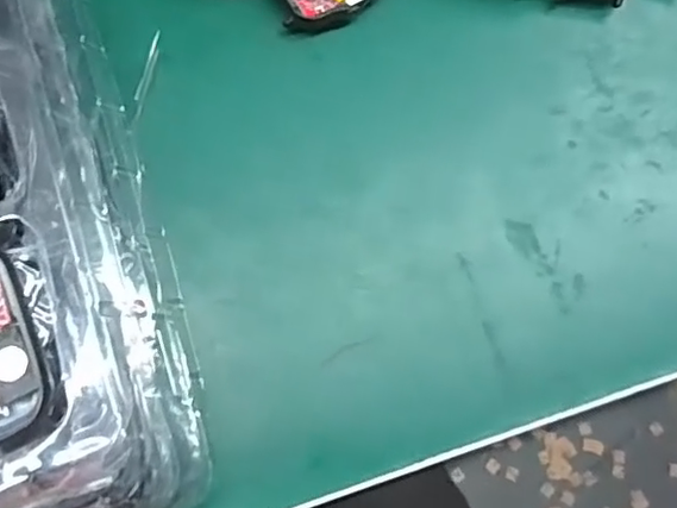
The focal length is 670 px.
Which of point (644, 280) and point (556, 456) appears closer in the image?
point (644, 280)

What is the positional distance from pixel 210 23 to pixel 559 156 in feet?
0.470

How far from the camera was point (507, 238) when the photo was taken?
0.813 feet

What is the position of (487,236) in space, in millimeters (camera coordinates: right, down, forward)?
(53, -8, 247)

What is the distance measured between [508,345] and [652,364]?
50 mm

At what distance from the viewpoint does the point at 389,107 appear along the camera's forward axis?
10.01 inches

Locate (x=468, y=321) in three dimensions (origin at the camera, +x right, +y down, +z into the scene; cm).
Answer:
(4.4, 2.2, 23.9)

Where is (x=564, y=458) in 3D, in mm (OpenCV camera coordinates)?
(300, 267, 971)

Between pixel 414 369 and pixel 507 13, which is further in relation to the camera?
pixel 507 13

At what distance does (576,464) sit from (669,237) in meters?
0.798

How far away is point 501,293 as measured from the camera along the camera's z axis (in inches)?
9.57

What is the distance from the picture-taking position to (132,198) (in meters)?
0.220

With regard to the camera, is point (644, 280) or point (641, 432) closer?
point (644, 280)

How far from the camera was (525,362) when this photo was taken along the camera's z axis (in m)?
0.237

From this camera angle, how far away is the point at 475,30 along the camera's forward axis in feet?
0.863

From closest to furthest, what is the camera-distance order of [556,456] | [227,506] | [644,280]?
[227,506]
[644,280]
[556,456]

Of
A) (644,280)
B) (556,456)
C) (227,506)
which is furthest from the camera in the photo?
(556,456)

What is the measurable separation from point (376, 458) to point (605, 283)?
0.331 feet

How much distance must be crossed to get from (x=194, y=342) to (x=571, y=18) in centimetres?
19.4

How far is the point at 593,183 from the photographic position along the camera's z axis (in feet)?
0.838

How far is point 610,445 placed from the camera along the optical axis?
985 millimetres

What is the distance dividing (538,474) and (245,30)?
2.795 feet

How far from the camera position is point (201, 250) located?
0.773 ft
